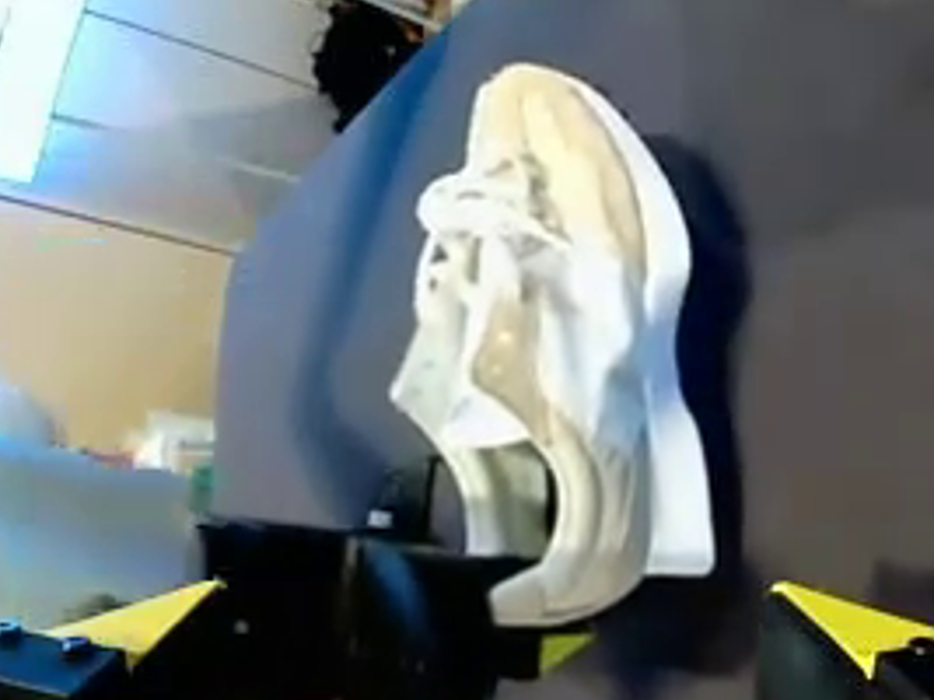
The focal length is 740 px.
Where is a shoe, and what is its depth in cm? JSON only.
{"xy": [533, 379], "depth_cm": 30.8}
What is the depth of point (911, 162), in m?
0.315
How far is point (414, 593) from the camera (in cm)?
21.5
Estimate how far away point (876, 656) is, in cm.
7.6
